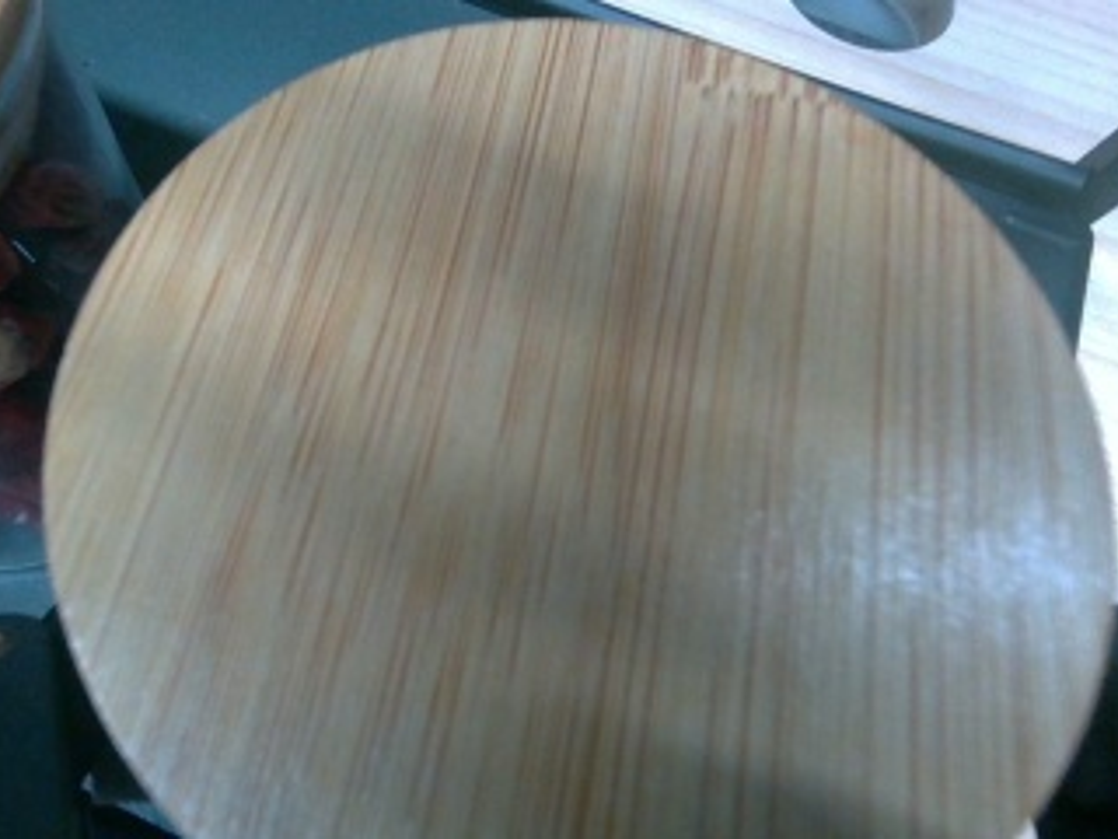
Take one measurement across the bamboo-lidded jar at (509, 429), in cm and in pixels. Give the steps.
True size ≈ 6.2 cm
Edge pixels: (50, 429), (1095, 429)
Size in pixels = 1095 − 50 = 1045 px
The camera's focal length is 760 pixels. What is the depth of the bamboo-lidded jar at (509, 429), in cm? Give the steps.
Depth = focal length × true size / size in pixels = 760 × 6.2 / 1045 = 4.5 cm
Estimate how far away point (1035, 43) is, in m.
0.217
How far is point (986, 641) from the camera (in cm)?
4.0
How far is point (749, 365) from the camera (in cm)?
4.6
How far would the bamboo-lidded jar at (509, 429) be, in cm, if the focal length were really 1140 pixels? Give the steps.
Depth = focal length × true size / size in pixels = 1140 × 6.2 / 1045 = 6.8 cm
